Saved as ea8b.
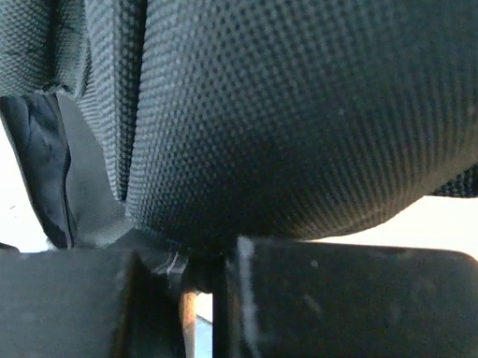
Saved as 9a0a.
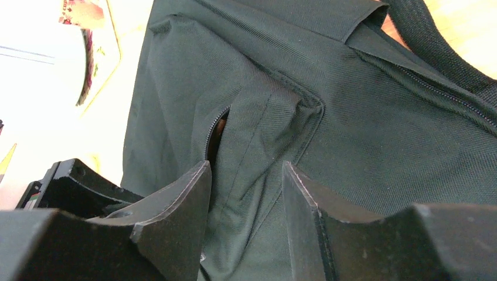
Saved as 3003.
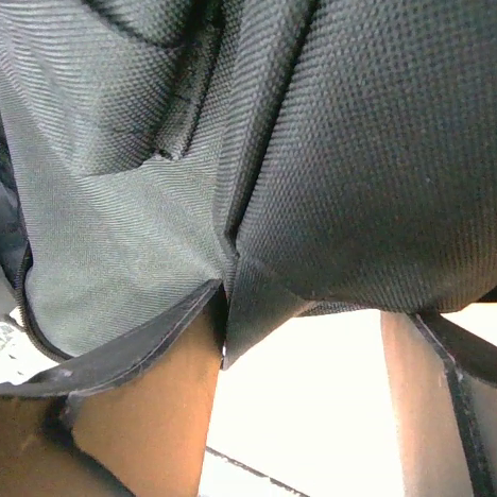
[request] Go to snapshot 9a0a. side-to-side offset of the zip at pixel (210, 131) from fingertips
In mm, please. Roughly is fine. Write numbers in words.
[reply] Left by twenty-four millimetres
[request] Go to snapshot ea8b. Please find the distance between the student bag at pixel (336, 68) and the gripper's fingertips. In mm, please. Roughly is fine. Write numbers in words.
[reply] Ninety-seven millimetres
